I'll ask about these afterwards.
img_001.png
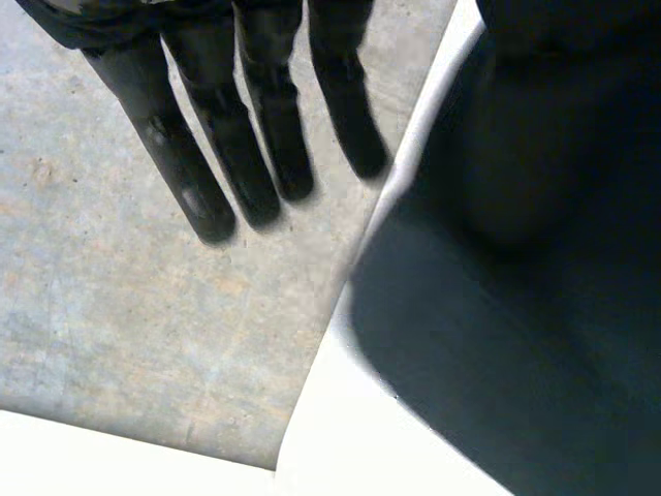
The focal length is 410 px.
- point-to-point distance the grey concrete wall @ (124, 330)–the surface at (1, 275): 16.0cm
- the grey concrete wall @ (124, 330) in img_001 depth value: 54.5cm
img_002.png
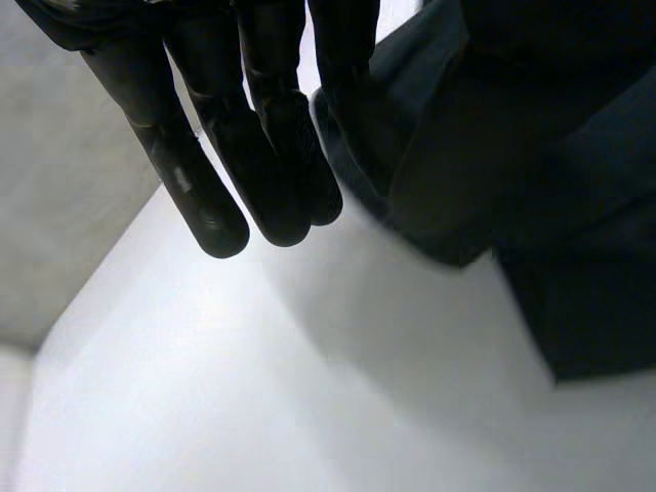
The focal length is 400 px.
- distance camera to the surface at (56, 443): 34.7cm
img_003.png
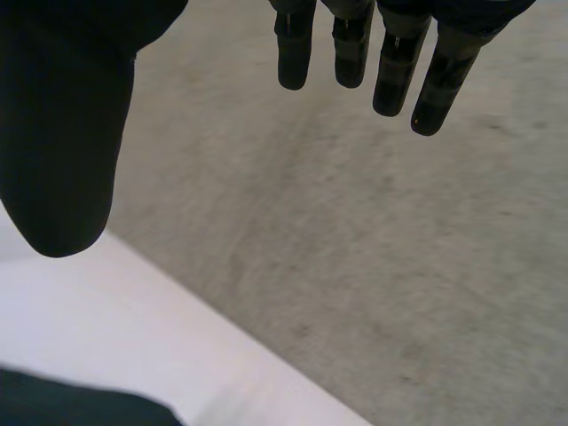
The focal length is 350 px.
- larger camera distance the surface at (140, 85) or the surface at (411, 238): The surface at (140, 85)
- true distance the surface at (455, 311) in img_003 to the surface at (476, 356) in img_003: 8.1cm
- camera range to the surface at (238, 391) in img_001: 59.1cm
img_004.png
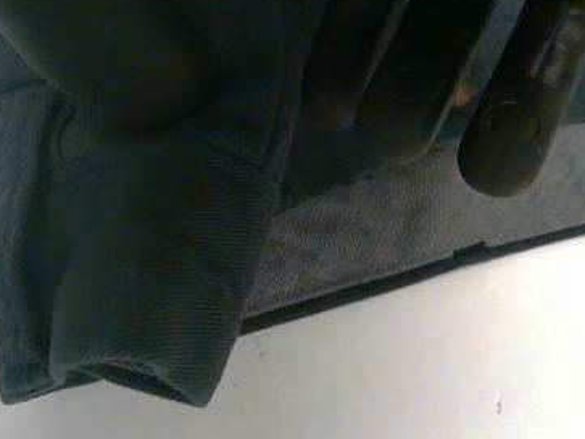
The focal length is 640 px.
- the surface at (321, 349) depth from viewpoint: 15.9cm
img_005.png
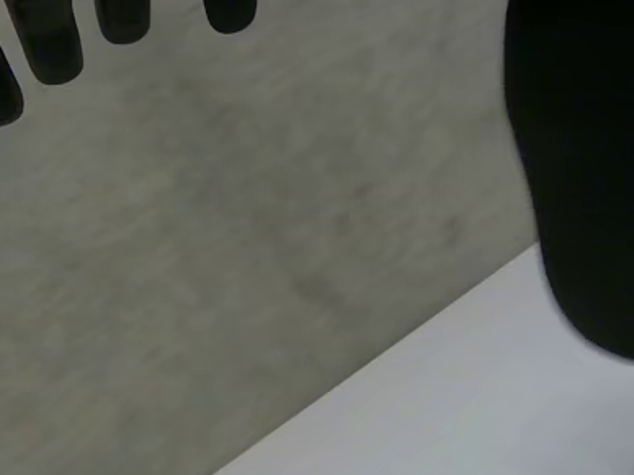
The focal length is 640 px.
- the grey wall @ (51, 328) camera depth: 60.5cm
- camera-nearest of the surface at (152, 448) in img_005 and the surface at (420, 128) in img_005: The surface at (152, 448) in img_005
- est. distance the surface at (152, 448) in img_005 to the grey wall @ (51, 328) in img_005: 16.0cm
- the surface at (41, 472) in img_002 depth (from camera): 33.8cm
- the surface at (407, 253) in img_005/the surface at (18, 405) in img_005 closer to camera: The surface at (18, 405) in img_005
